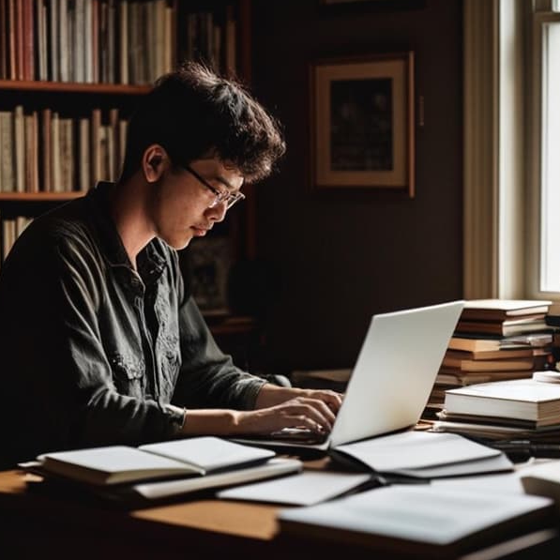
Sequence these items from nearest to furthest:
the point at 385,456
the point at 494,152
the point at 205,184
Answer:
the point at 385,456 < the point at 205,184 < the point at 494,152

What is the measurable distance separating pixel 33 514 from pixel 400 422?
73cm

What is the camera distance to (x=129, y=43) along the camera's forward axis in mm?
3873

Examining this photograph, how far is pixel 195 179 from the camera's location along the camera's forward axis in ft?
8.21

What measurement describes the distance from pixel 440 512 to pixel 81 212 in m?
1.16

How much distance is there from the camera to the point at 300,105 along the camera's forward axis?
403 cm

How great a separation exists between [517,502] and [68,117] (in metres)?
2.67

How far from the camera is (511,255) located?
3.58m

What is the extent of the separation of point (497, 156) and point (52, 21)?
1362 millimetres

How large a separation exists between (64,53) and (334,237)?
3.27 ft

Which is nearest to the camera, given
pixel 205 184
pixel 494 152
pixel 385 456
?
pixel 385 456

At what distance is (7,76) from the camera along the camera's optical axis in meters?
3.67

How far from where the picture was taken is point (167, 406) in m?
2.25

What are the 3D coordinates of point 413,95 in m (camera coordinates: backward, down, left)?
(-3.71, -0.54, -0.39)

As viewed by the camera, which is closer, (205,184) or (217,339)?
(205,184)

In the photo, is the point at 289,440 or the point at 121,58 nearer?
the point at 289,440

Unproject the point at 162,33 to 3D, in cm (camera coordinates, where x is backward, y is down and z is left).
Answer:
(-389, -76, 36)

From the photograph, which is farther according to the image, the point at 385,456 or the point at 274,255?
the point at 274,255

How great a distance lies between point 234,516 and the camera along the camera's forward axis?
5.63ft

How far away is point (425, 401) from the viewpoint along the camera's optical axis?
7.76ft

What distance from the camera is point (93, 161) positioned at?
3836mm

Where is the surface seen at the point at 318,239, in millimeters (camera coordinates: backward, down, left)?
(-4010, -128, -122)

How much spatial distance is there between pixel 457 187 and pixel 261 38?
894 millimetres
